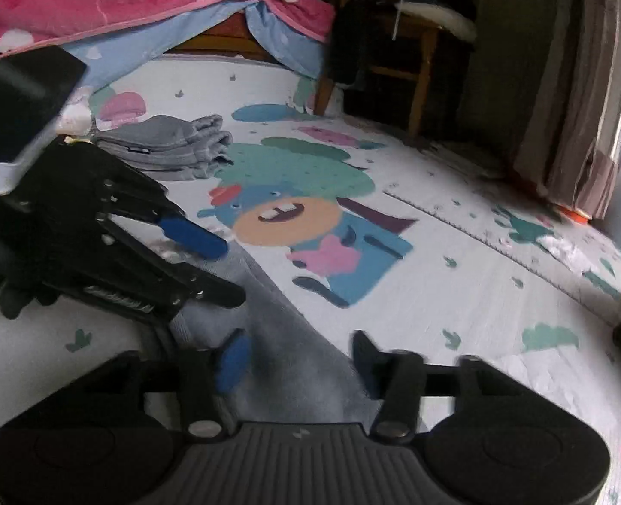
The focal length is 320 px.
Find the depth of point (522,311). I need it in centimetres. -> 23.5 centimetres.
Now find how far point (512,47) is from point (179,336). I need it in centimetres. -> 140.1 centimetres.
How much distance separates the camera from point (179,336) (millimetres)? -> 175 millimetres.
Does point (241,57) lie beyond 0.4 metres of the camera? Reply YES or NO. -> YES.
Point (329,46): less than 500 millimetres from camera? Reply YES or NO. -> NO.
